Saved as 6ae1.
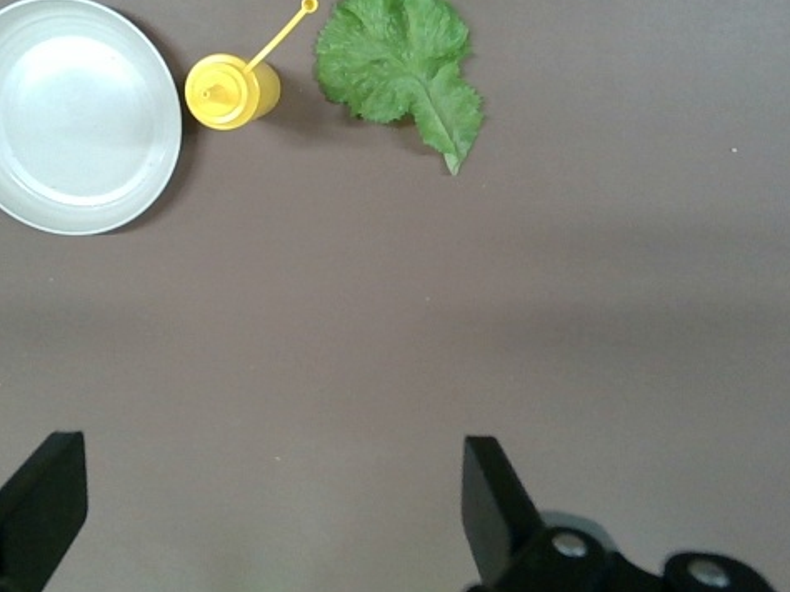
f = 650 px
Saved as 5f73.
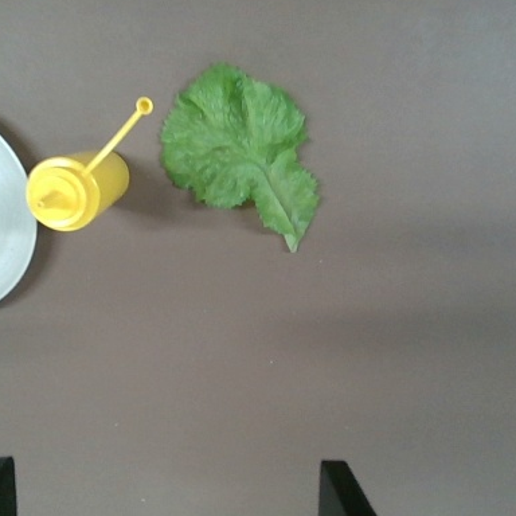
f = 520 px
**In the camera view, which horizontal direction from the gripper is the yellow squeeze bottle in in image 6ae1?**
left

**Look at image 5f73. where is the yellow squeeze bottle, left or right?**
left

